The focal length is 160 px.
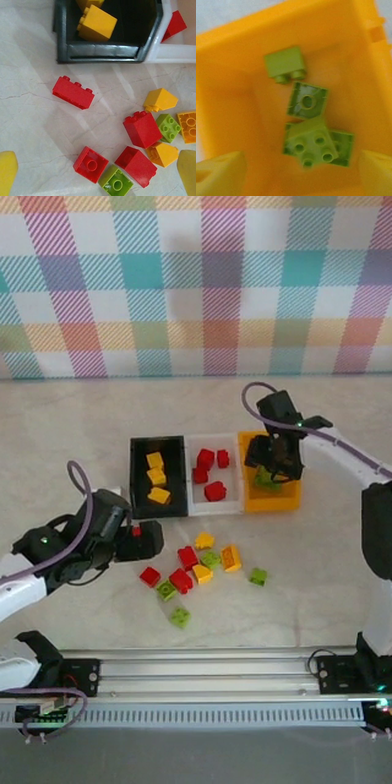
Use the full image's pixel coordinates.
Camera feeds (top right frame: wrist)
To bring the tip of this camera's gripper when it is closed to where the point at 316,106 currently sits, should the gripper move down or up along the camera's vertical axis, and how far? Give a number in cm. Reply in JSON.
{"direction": "up", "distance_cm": 2.8}

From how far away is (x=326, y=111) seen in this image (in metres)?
0.158

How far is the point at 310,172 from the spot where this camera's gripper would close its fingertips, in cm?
8.4

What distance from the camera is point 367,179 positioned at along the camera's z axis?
7.5 cm

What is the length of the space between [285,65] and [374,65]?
0.239ft

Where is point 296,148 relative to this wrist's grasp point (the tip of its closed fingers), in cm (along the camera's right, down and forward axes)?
(-0.2, 0.5, 3.6)

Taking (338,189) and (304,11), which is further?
(338,189)

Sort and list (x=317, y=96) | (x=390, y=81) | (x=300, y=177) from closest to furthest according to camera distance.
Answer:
1. (x=390, y=81)
2. (x=317, y=96)
3. (x=300, y=177)

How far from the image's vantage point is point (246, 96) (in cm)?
15.3

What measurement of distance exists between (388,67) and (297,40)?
69mm

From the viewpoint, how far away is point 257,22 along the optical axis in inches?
3.63

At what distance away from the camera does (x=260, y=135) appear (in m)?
0.160

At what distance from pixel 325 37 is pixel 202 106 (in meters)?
0.103

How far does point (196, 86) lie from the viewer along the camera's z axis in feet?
0.336

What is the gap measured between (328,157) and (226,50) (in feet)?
0.365

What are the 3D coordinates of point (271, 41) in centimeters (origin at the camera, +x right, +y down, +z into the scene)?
(-1.6, -4.0, 11.4)

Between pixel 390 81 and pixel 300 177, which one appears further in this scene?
pixel 300 177

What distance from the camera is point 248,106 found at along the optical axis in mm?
153

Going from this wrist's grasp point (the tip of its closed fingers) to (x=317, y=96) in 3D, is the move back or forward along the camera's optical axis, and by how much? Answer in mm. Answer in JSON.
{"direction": "forward", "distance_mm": 48}

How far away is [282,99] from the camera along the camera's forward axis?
0.549ft

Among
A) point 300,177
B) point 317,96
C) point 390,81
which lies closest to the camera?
point 390,81

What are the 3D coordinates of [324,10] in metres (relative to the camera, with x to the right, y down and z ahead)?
(0.017, -0.051, 0.091)

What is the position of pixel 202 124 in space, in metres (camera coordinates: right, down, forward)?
(-0.057, 0.017, 0.101)

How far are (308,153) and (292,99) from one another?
4.8cm

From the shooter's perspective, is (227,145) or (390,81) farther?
(227,145)

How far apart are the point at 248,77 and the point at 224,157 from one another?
0.094m

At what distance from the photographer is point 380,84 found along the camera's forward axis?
80mm
